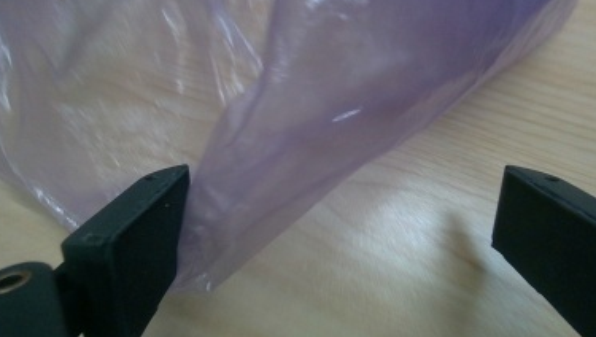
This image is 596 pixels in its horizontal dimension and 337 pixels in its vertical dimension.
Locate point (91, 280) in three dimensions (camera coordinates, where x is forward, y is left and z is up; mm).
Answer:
(62, 36, -20)

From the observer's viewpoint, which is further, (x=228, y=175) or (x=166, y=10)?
(x=166, y=10)

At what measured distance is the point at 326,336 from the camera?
13.3 centimetres

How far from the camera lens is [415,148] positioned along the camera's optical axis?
0.489ft

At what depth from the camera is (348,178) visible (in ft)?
0.480

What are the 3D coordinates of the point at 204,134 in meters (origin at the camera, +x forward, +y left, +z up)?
(0.158, 0.042, 0.015)

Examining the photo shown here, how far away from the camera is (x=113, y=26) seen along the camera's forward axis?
0.179 m

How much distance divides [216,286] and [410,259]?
3.06 inches

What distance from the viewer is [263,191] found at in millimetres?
137

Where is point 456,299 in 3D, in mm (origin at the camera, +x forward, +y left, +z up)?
(130, -61, -50)

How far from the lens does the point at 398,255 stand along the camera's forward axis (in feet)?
0.454

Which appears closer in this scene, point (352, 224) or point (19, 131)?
point (352, 224)

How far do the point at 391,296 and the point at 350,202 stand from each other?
4.0 centimetres

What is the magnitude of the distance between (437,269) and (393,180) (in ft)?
0.129

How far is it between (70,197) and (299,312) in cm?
11.7

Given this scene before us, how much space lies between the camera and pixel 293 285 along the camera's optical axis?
0.462 feet

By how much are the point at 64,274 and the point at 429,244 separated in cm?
12.1

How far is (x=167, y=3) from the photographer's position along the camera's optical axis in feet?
0.574

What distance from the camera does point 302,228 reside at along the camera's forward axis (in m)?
0.145

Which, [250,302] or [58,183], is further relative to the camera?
[58,183]

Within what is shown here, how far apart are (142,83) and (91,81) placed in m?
0.028
